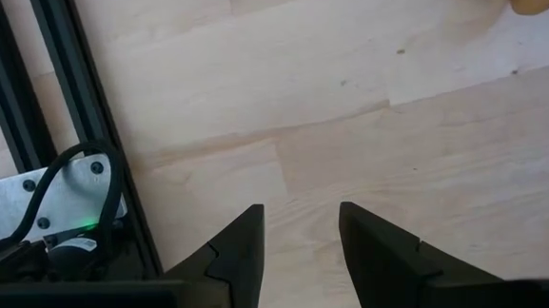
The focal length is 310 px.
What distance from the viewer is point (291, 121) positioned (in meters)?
0.240

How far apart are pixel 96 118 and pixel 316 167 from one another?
173mm

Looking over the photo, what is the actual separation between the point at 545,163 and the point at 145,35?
32.2 centimetres

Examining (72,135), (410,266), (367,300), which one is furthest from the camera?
(72,135)

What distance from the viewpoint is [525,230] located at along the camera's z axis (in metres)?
0.242

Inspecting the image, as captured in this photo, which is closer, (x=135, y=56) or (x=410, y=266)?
(x=410, y=266)

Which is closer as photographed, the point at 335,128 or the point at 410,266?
the point at 410,266

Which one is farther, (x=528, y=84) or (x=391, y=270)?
(x=528, y=84)

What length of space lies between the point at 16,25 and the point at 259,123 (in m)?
0.208

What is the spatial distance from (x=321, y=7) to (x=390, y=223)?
190 mm

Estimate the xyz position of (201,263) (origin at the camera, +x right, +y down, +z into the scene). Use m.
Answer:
(-0.015, 0.023, 0.064)

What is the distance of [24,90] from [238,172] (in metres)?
0.183

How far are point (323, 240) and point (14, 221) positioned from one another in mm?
248

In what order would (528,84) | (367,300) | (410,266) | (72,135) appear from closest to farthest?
(410,266)
(367,300)
(528,84)
(72,135)

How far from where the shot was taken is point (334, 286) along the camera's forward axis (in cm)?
25.7

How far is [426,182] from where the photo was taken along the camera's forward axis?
0.791 ft

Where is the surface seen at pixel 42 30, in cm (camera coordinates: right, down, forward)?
(-17.3, -9.2, 22.6)

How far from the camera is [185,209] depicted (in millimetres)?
254

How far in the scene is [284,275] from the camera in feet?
0.846

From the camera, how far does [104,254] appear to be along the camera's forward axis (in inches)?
7.42

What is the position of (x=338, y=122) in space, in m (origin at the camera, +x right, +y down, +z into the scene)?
(0.049, -0.024, 0.238)

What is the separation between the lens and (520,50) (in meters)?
0.224

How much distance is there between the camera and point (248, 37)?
232 mm
